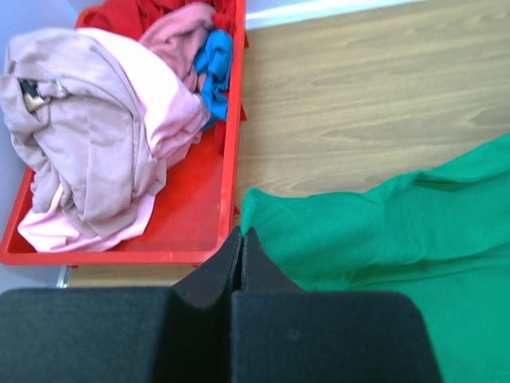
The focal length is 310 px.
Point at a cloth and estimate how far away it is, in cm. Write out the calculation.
Position in the image: (82, 143)
Edges: (49, 29), (113, 232)
Apparent span = sqrt((113 - 49)^2 + (232 - 29)^2) = 213 px
Actual span: about 24.5 cm
Distance from the camera = focal length * actual span / apparent span = 310 * 24.5 / 213 = 35.7 cm
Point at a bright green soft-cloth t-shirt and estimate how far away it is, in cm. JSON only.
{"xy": [425, 235], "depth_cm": 31.3}
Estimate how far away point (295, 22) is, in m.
0.527
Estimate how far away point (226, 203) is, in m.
0.334
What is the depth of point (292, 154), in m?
0.432
